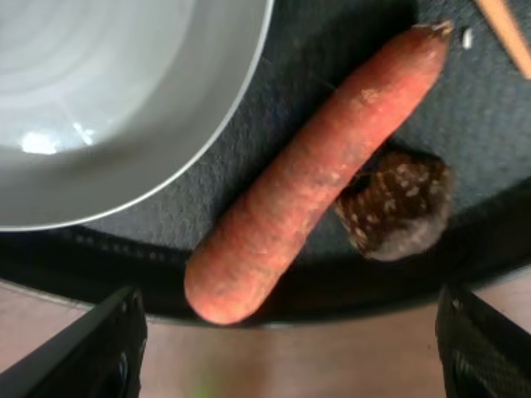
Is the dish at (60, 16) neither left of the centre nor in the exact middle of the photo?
No
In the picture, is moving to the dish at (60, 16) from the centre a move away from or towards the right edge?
Away from
